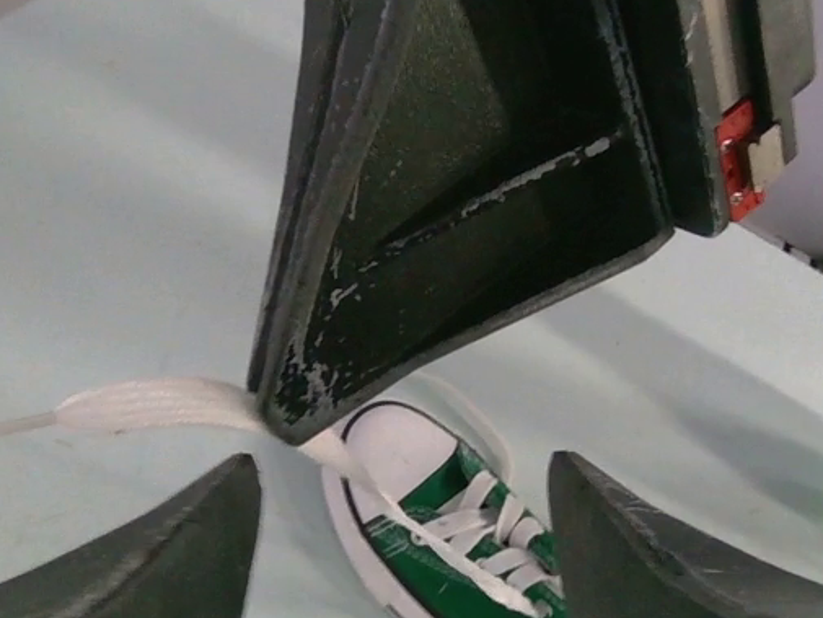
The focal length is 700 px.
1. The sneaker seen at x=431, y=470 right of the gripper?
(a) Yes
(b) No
(a)
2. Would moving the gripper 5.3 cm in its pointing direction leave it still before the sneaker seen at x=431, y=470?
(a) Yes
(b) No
(a)
